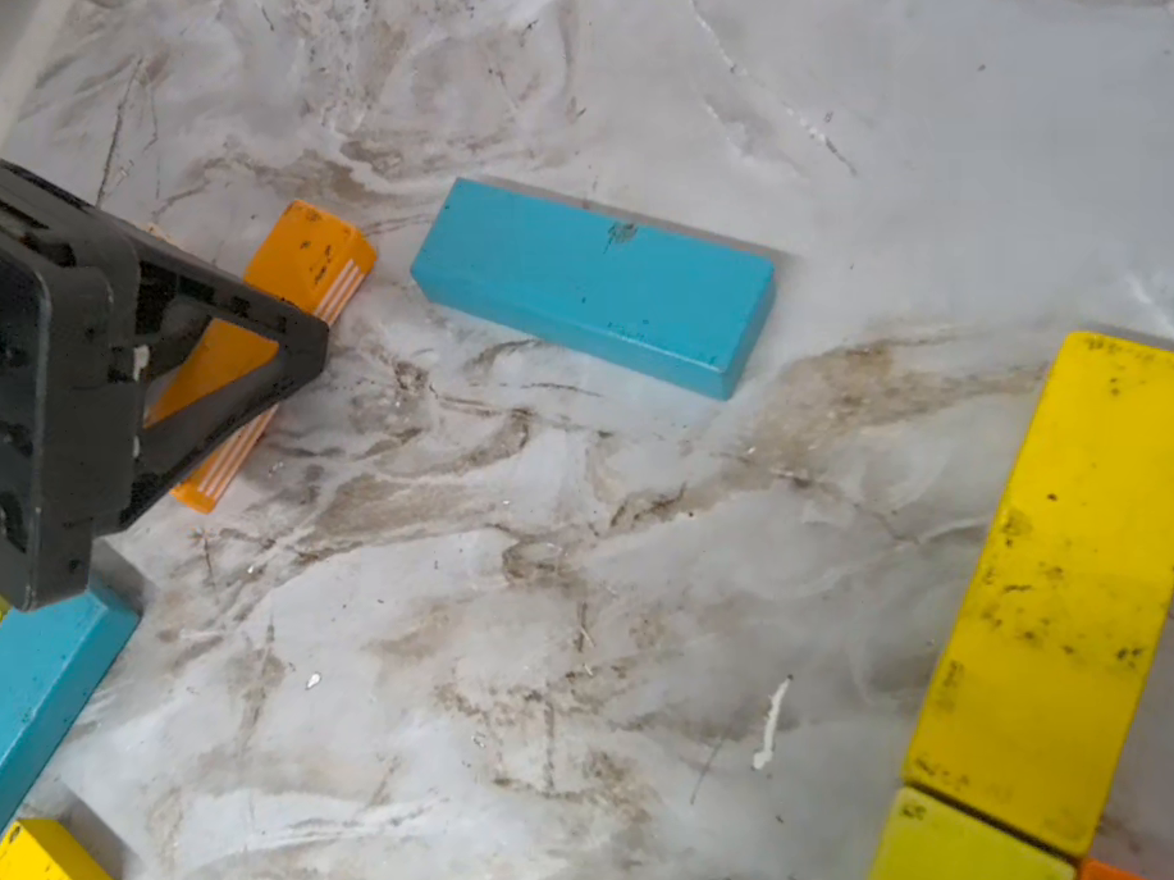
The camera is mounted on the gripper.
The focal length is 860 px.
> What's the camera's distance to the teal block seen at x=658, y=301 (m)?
Depth: 0.204 meters.
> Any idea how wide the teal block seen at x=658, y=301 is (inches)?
Close to 1.3 inches.
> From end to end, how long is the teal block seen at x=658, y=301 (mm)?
I'd say 90 millimeters.
